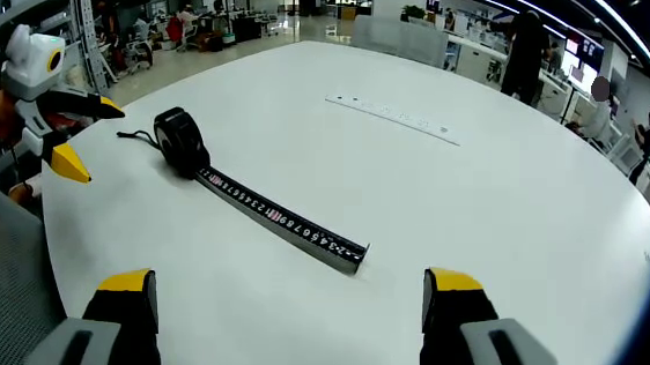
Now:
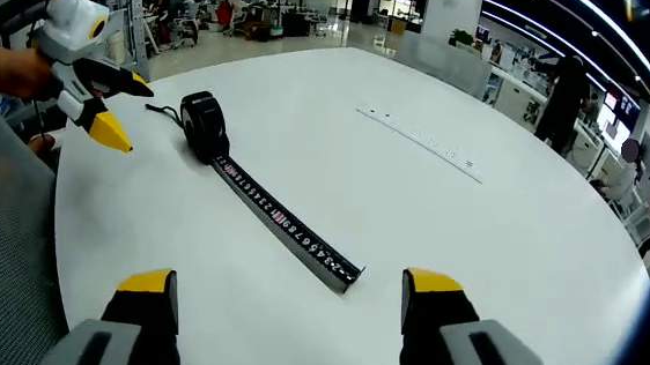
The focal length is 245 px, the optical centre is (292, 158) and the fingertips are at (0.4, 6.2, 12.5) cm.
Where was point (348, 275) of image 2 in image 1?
[355, 255]
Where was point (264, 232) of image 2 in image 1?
[261, 232]
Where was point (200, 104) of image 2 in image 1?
[174, 120]
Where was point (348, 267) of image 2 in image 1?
[353, 247]
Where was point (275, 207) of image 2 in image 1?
[269, 206]
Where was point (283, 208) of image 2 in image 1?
[277, 206]
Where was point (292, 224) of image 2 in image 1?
[289, 219]
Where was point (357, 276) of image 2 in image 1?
[364, 254]
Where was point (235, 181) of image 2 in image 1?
[223, 190]
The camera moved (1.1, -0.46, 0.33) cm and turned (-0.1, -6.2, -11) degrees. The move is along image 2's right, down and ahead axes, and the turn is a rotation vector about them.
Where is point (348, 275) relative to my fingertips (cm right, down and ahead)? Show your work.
Match in image 1: (355, 255)
Lens distortion: too large to triangulate
Estimated depth: about 19.7 cm
Right of the camera: about 4.9 cm
Down from the camera: about 10.5 cm
From the fingertips = (right, down, depth) - fingertips = (4.9, 10.5, 19.7) - (0.4, 6.2, 12.5) = (4.5, 4.3, 7.2) cm
Would closing now pinch that exact spot? no
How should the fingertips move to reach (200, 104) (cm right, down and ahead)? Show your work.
Match in image 1: (174, 120)
Lens distortion: too large to triangulate
Estimated depth: about 30.0 cm
Right of the camera: about -12.1 cm
Down from the camera: about -7.1 cm
From the fingertips = (right, down, depth) - fingertips = (-12.1, -7.1, 30.0) - (0.4, 6.2, 12.5) = (-12.5, -13.3, 17.5) cm
Would closing now pinch that exact spot? no
